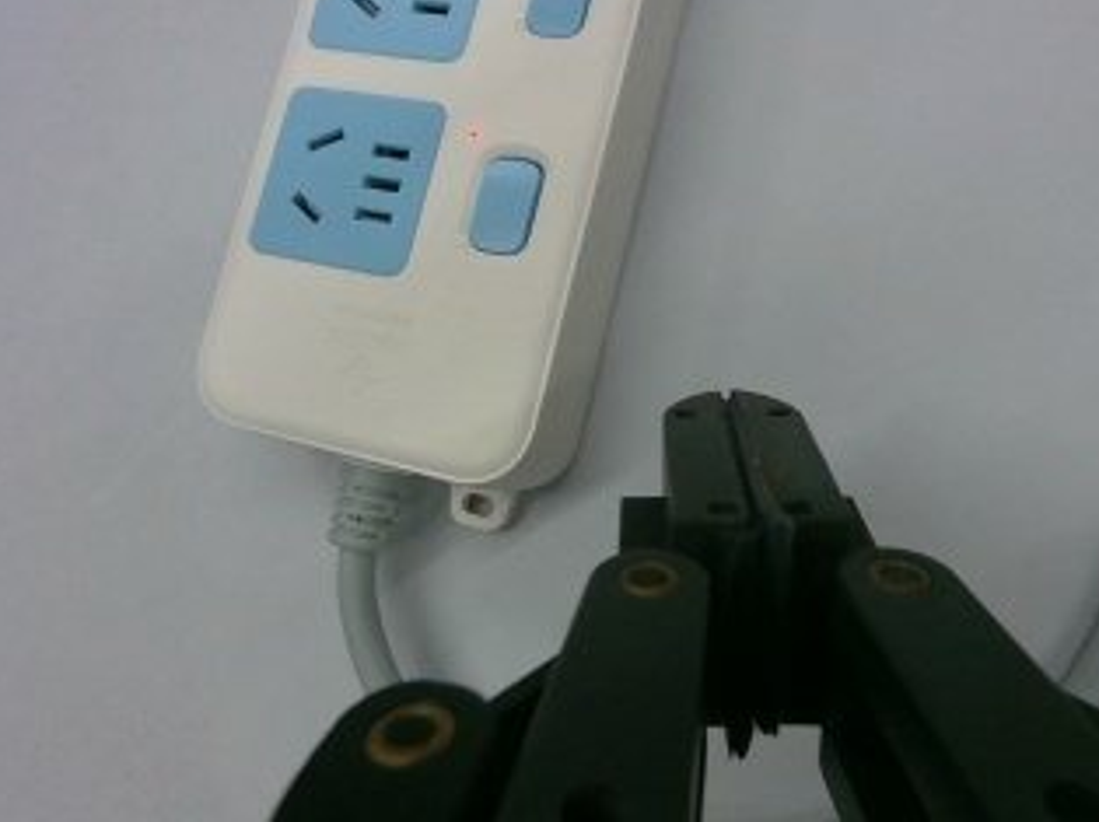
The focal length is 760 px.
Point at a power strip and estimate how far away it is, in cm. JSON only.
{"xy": [411, 323], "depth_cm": 13.6}
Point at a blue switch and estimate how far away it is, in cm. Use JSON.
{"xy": [512, 176], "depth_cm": 13.7}
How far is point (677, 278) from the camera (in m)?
0.159
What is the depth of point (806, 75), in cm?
16.0
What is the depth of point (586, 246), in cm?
13.5
